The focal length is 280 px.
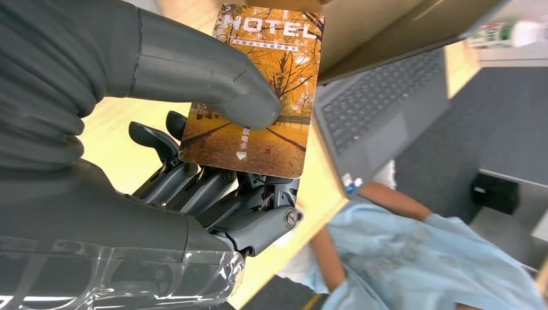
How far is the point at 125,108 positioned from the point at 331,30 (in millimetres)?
336

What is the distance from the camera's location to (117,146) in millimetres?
311

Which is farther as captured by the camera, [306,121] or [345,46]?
[345,46]

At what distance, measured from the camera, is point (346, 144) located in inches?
20.42

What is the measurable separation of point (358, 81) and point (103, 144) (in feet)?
1.33

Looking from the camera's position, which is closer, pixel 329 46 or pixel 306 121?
pixel 306 121

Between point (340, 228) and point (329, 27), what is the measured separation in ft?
1.99

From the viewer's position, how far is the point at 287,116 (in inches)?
5.02

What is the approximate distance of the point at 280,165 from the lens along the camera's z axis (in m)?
0.13

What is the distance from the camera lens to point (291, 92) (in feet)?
0.42

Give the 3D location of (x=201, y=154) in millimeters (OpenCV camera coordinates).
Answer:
(-33, -2, 129)

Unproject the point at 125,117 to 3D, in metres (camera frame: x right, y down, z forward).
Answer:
(-0.166, -0.047, 0.311)

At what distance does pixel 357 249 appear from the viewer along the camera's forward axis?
0.81m

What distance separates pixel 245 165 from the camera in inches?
4.97

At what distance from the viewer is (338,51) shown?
1.552ft

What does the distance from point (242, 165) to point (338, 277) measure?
720 mm

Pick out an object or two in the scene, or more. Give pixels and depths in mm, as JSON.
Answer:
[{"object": "room key", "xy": [291, 81], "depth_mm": 129}]
